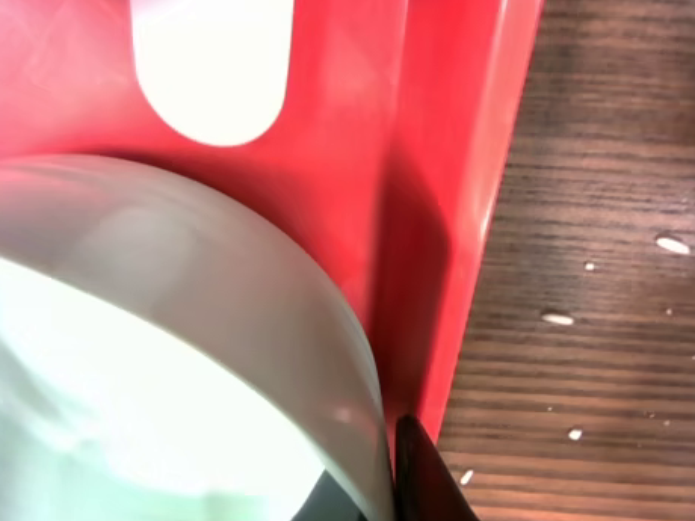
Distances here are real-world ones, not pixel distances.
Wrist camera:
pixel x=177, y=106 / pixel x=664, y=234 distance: 9 cm
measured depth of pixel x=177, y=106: 8 cm
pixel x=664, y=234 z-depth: 9 cm
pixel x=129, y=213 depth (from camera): 7 cm
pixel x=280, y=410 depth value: 6 cm
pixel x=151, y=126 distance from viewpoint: 9 cm
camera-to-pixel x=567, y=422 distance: 11 cm
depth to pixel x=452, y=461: 13 cm
